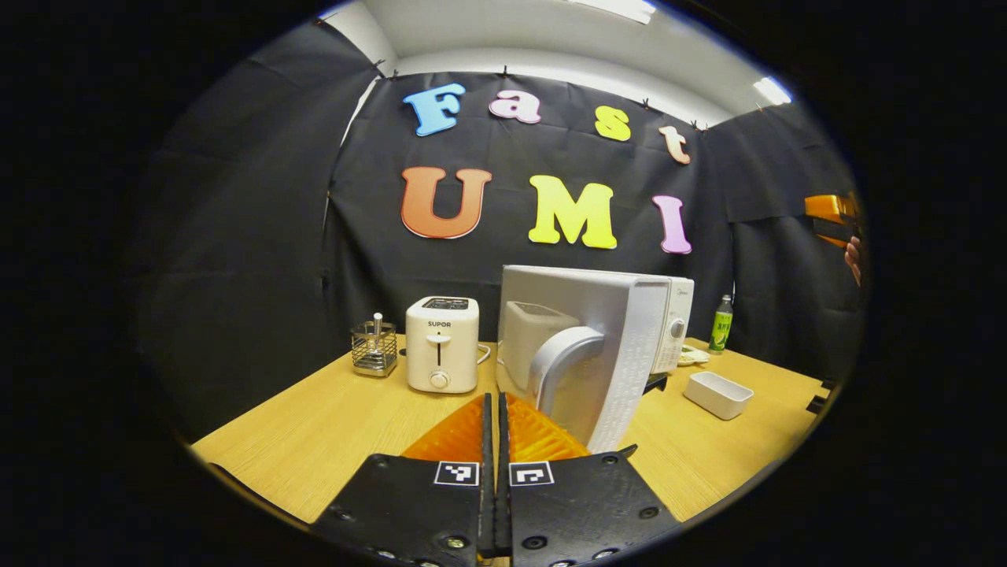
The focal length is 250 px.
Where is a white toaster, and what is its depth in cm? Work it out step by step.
Pixel: (442, 317)
Edges: (407, 344), (477, 344)
Size in pixels = 477 - 407 = 70 px
Real size ≈ 11.6 cm
Distance = focal length * real size / size in pixels = 250 * 11.6 / 70 = 41.4 cm
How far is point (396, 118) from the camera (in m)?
0.765
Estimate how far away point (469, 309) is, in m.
0.434
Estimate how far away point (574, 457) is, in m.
0.074
